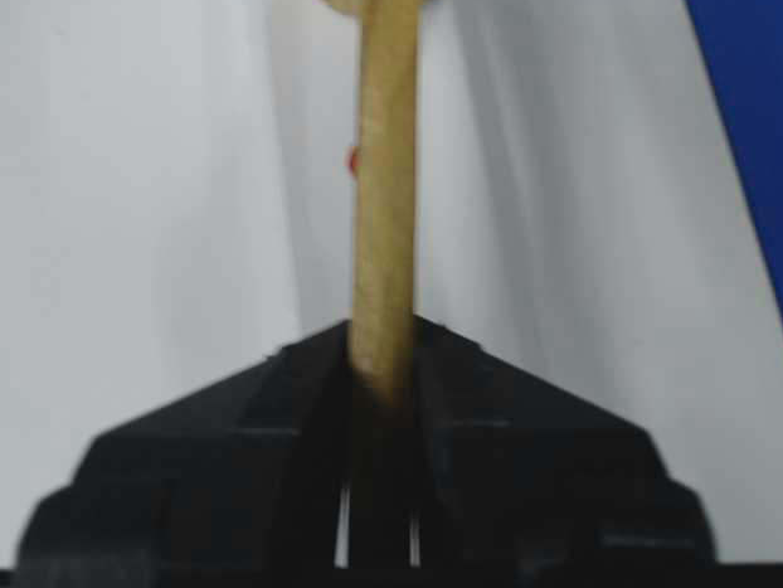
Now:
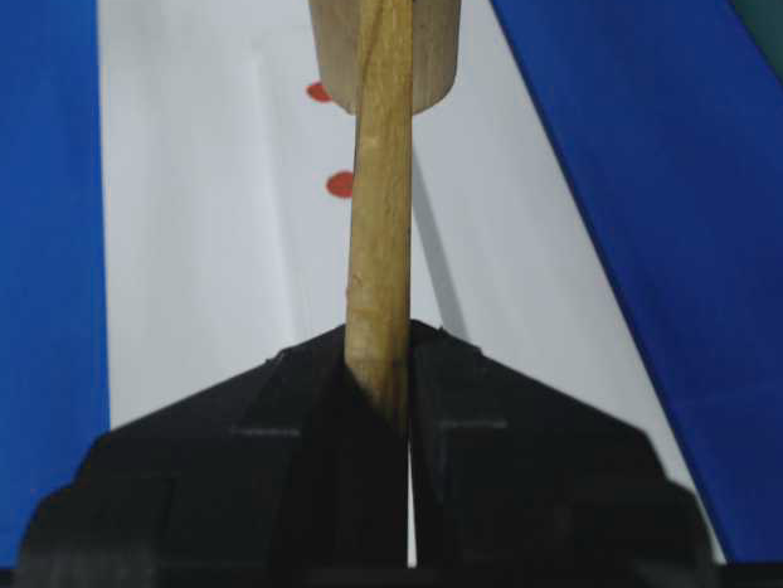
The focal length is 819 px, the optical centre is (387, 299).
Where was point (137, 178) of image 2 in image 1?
[10, 108]
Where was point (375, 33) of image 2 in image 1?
moved
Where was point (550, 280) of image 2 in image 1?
[696, 338]
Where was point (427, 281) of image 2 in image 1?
[500, 336]
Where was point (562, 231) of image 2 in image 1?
[717, 245]
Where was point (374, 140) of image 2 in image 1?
moved
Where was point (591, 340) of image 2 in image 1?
[754, 454]
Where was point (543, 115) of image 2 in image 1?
[690, 15]
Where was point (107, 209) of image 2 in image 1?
out of view
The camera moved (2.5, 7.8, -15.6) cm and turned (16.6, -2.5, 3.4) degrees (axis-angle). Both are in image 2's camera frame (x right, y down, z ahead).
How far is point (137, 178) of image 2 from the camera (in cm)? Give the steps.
In image 1: (10, 108)
Lens distortion: small
With the camera's turn undone = (10, 108) rotated by (-16.6, 2.5, -3.4) degrees = (57, 371)
Parallax in y = 371 - 178 = 193 px
Pixels from centre = 371 - 299 = 72 px
Depth = (focal length * move down - pixels from centre * move ahead) / parallax = (819 * 7.8 - 72 * (-15.6)) / 193 = (6388.2 - (-1123.2)) / 193 = 7511.4 / 193 = 38.9 cm
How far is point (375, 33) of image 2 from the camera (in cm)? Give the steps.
In image 1: it moved, so can't triangulate
Depth ≈ 13.7 cm
